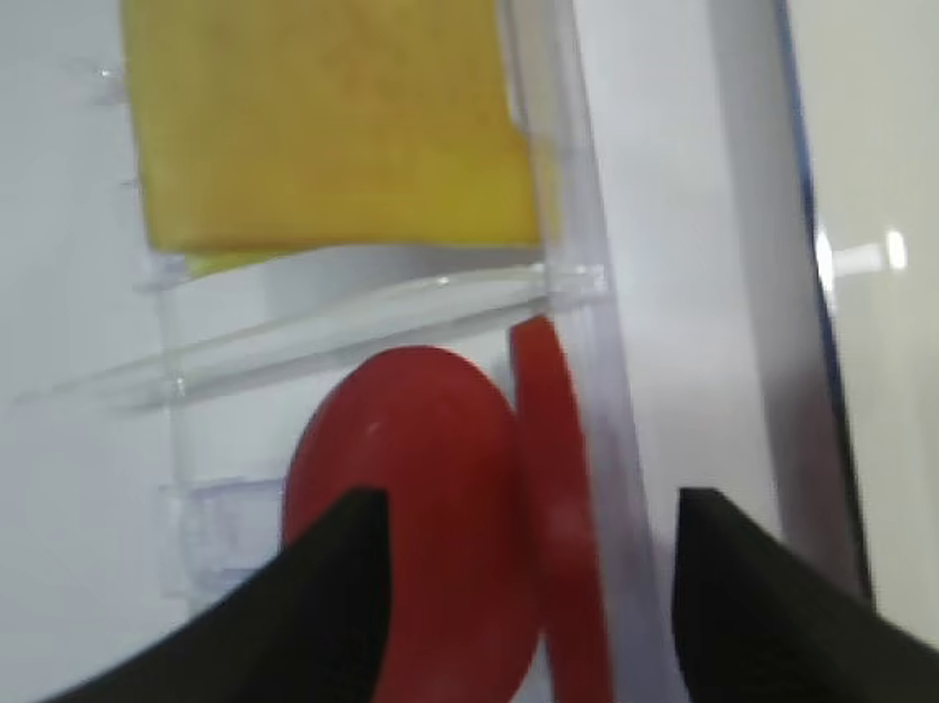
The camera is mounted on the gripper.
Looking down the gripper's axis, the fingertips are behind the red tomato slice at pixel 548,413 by 2 centimeters.
